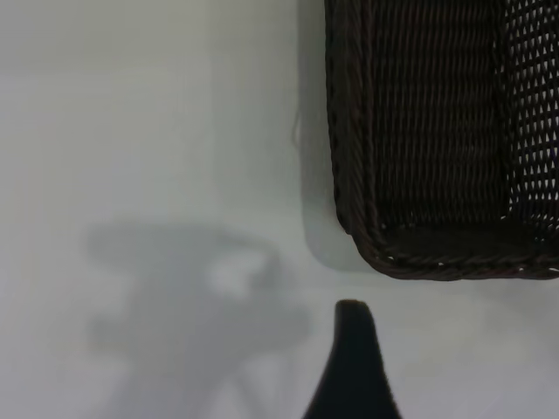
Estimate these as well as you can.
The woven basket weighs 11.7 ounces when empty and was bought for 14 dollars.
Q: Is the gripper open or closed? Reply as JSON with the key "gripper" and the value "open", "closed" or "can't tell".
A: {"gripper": "can't tell"}
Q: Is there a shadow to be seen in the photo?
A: Yes, there is.
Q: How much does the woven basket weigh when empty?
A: 11.7 ounces
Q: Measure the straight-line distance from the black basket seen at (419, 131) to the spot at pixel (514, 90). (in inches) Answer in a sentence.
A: As the crow flies, the black basket seen at (419, 131) to the spot at pixel (514, 90) is 3.3 inches.
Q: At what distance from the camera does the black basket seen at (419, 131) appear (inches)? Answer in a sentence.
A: The black basket seen at (419, 131) appears at a camera distance of 17.0 inches.
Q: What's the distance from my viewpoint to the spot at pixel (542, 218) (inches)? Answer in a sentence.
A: The spot at pixel (542, 218) has a depth from the camera of 15.9 inches.
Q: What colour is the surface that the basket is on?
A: White or pale grey
